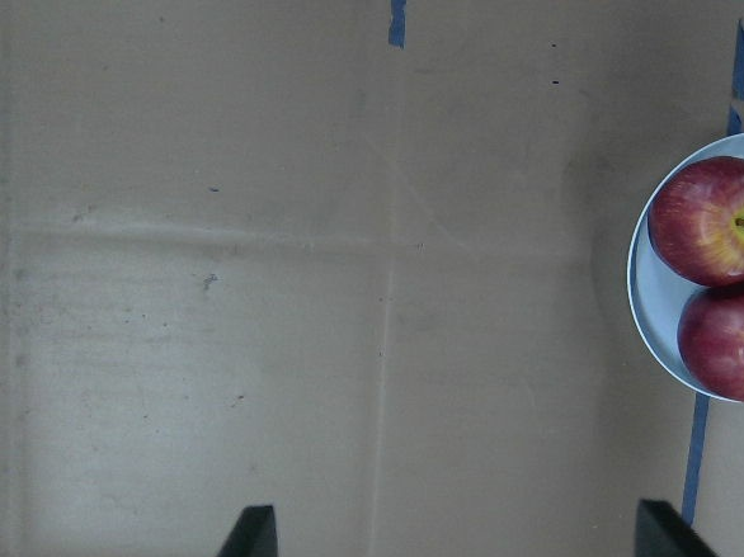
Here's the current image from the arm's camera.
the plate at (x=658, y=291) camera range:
40.8 cm.
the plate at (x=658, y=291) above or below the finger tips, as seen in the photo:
Above.
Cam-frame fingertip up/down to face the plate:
Up.
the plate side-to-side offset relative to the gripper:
15.8 cm right.
